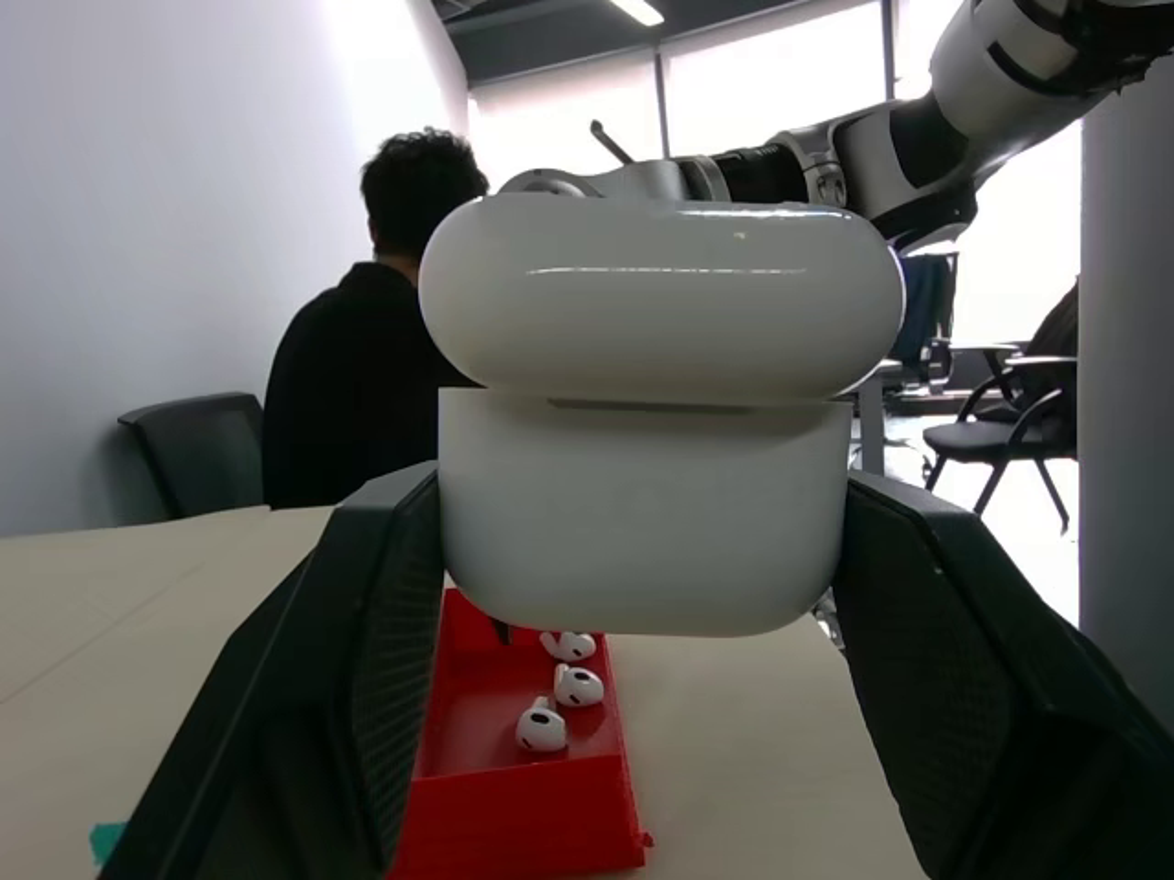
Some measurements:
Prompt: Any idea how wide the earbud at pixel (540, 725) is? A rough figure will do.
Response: about 0.02 metres

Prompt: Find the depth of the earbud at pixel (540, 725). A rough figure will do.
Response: about 0.28 metres

